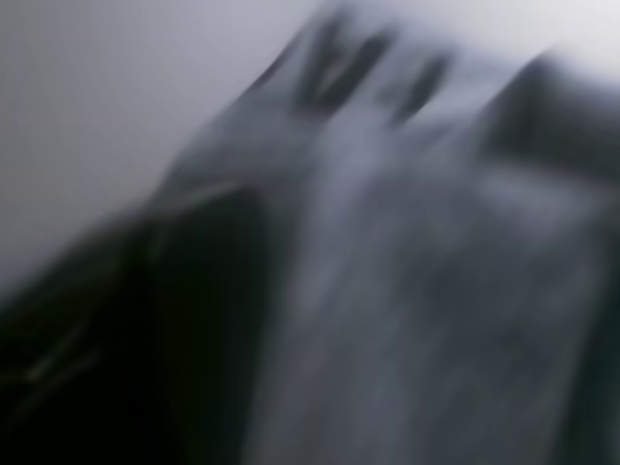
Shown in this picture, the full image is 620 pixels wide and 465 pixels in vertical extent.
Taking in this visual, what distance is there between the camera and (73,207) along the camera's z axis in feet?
0.824

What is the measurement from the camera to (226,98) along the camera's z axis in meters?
0.266

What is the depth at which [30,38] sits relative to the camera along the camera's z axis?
0.271 metres

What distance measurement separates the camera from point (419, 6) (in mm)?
281

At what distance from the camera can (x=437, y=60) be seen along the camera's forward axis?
27.3 cm

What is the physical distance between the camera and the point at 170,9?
27.7 cm

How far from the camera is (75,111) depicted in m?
0.263

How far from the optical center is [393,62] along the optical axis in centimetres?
27.2
